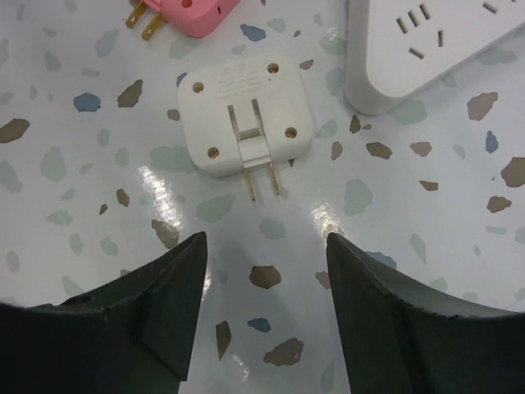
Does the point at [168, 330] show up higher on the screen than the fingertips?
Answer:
No.
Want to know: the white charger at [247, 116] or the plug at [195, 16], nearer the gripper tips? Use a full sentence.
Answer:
Among the white charger at [247, 116] and the plug at [195, 16], the end effector's fingertips are closer to the white charger.
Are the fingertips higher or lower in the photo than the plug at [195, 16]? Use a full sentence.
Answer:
The fingertips are lower in the photo.
